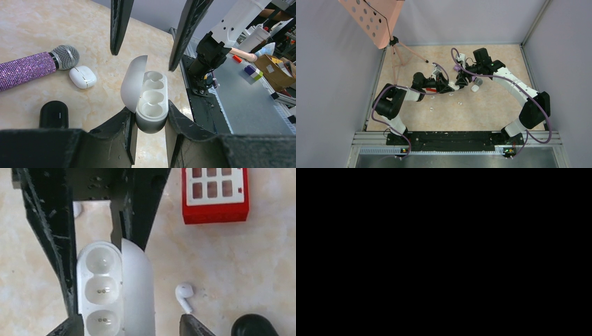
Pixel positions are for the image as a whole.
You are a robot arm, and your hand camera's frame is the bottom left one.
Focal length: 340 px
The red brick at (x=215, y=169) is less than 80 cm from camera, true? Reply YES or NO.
YES

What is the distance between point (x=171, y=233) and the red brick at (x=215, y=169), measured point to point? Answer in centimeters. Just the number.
7.8

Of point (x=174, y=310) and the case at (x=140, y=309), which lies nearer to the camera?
case at (x=140, y=309)

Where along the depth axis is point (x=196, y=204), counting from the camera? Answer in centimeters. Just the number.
33.1

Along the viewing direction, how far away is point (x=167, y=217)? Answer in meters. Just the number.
0.369

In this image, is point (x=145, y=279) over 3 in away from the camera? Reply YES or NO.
YES

